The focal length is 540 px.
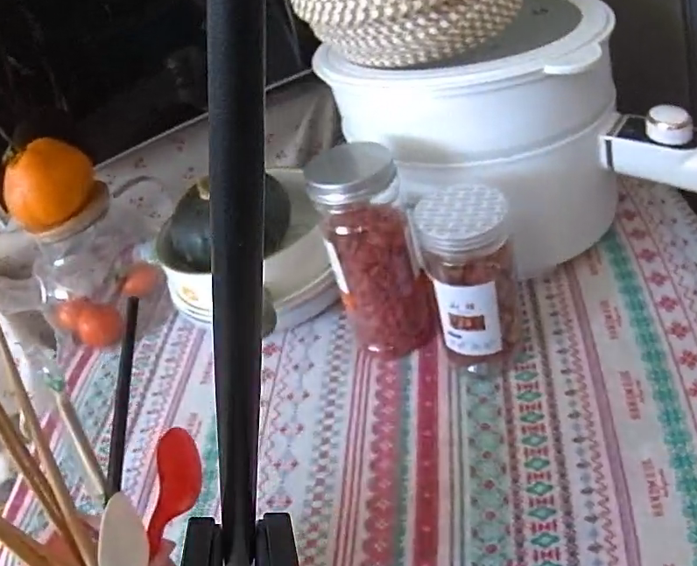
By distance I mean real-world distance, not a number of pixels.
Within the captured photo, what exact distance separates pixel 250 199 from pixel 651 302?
0.436 meters

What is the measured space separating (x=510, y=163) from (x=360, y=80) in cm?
11.3

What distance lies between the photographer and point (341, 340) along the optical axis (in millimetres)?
493

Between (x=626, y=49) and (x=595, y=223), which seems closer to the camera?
(x=595, y=223)

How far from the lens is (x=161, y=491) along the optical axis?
24.9cm

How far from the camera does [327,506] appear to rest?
14.74 inches

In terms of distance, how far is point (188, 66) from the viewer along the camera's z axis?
594 mm

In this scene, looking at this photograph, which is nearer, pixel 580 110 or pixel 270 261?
pixel 580 110

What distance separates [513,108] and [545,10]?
12.3cm

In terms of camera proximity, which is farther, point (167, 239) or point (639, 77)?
point (639, 77)

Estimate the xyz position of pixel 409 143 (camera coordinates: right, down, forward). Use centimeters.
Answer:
(4.2, -9.4, 42.9)

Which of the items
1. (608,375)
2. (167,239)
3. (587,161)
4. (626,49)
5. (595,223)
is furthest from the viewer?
(626,49)

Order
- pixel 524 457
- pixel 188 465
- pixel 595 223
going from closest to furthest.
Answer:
1. pixel 188 465
2. pixel 524 457
3. pixel 595 223

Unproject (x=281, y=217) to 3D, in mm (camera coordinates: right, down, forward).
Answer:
(-53, -53, 515)

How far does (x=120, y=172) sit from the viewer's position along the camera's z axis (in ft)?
1.979

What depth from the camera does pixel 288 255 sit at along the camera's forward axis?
469mm

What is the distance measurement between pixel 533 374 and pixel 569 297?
82mm

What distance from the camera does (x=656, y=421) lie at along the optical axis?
0.364m

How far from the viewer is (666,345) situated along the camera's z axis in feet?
1.339

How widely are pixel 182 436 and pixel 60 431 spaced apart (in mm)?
299

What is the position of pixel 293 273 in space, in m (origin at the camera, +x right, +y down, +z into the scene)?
(-0.040, -0.007, 0.473)

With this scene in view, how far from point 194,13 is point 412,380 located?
397mm

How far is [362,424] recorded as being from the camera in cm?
42.2
